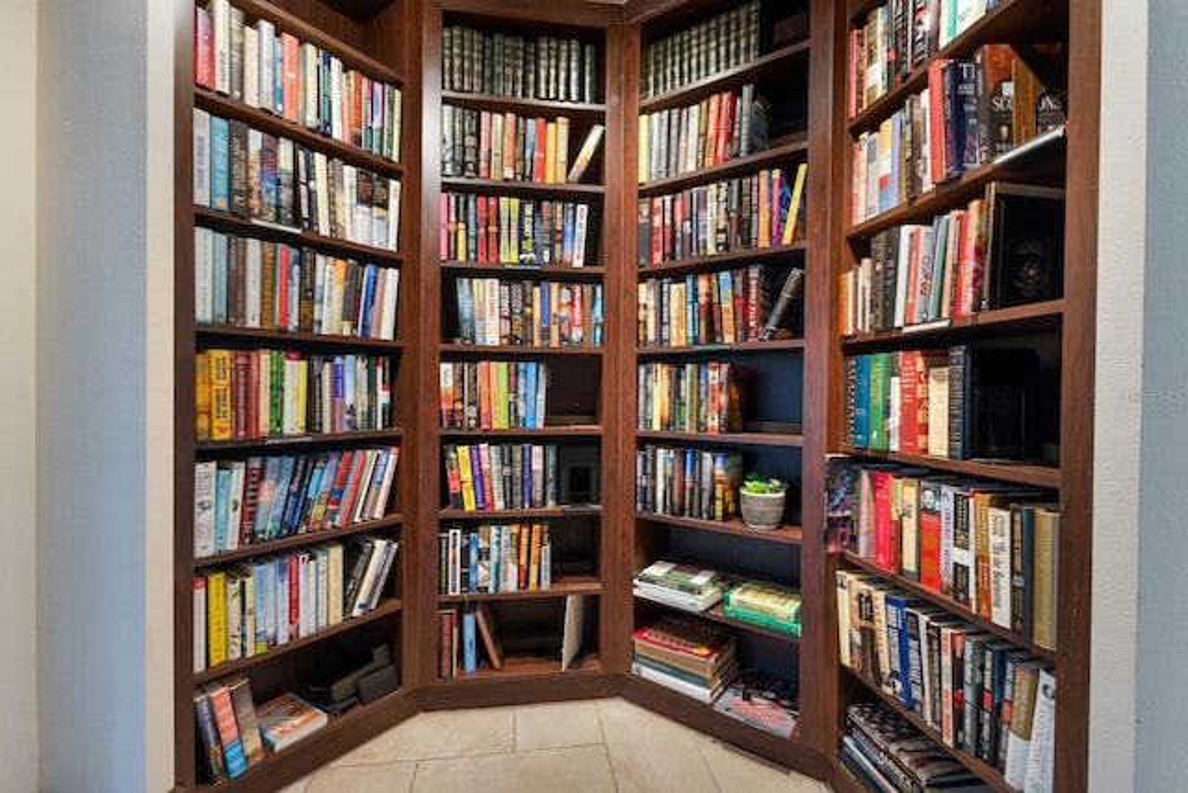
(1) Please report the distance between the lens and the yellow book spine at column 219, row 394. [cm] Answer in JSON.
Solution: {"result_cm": 167.3}
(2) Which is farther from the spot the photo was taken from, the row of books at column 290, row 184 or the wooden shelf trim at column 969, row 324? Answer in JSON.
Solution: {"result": "row of books"}
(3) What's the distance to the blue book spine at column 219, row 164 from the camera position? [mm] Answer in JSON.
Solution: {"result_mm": 1671}
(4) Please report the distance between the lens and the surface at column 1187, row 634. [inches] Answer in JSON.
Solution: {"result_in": 34.2}
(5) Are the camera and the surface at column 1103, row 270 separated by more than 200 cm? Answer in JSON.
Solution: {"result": false}
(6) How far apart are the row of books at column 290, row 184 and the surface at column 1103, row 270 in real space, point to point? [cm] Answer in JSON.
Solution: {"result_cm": 191.7}
